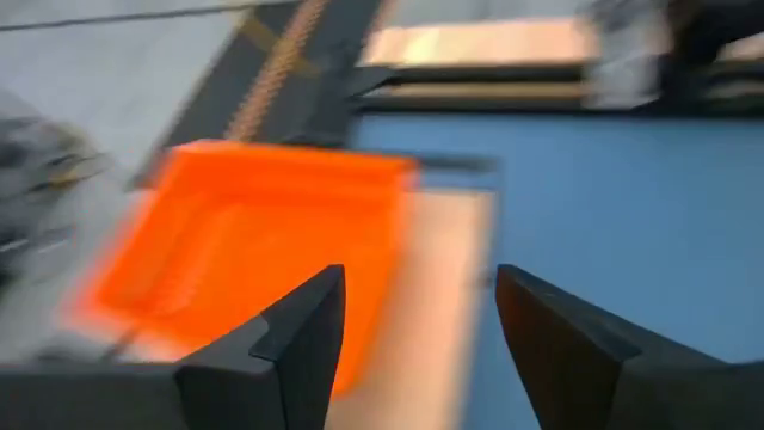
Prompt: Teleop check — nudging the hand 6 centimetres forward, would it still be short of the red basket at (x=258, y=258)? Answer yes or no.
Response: yes

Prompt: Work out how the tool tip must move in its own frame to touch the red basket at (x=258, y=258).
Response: 3.8 inches left / 2.3 inches down / 5.4 inches forward

